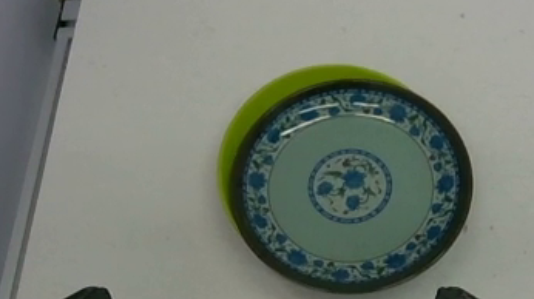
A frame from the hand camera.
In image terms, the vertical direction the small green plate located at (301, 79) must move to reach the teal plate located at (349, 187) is down.
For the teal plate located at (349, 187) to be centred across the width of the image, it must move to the left.
